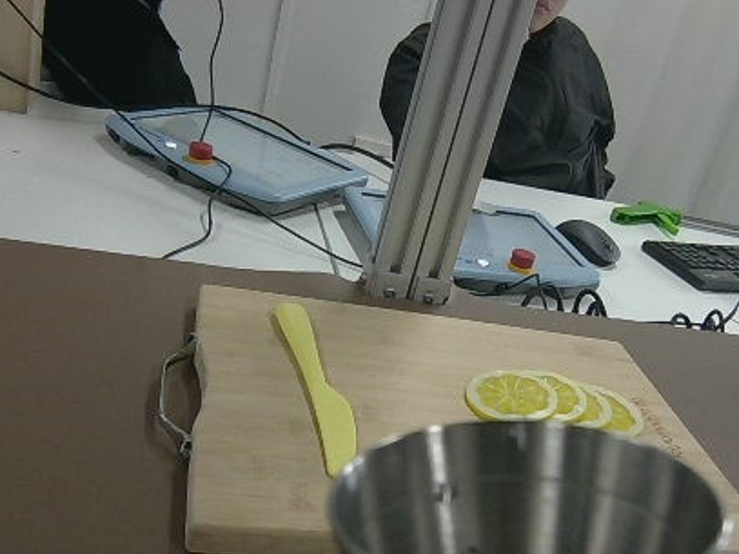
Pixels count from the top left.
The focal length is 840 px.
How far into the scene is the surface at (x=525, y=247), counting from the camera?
~1.07 m
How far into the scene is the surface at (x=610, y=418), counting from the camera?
~0.53 m
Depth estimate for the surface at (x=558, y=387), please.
~0.54 m
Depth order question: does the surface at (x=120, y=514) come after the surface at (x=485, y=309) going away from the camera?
no
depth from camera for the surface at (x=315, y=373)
~0.50 m
